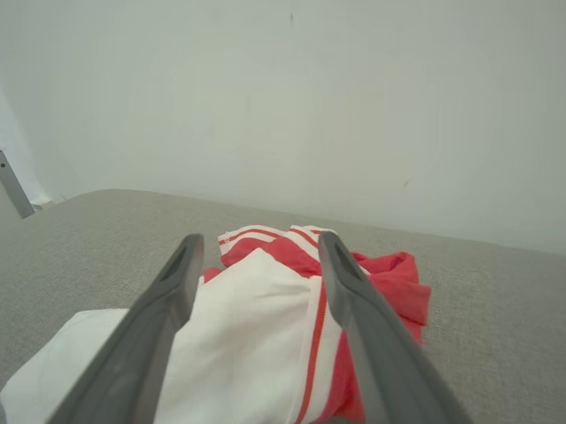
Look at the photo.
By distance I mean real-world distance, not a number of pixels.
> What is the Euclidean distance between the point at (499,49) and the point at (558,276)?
11.3 inches
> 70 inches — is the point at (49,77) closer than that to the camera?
yes
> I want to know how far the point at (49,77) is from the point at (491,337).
40.3 inches
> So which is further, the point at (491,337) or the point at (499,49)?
the point at (499,49)
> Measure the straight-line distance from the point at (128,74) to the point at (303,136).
16.4 inches
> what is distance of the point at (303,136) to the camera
20.5 inches
